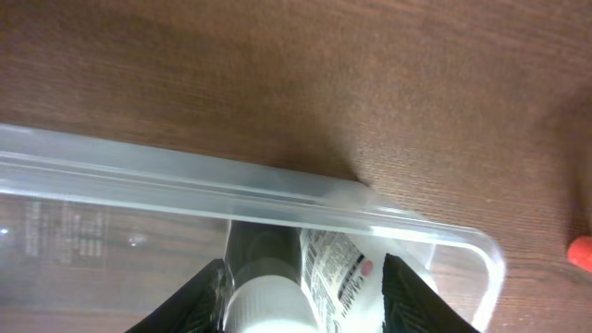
<question>If this were one lens of a stereo pair, which would show the larger disparity between left and right images: the white labelled bottle seen at (344, 272) or the white cap seen at (269, 301)?</question>
<answer>The white cap</answer>
<question>Advising a photographer using on-camera flash on two matching objects: which risks being overexposed, the white labelled bottle seen at (344, 272) or the white cap seen at (269, 301)?</question>
<answer>The white cap</answer>
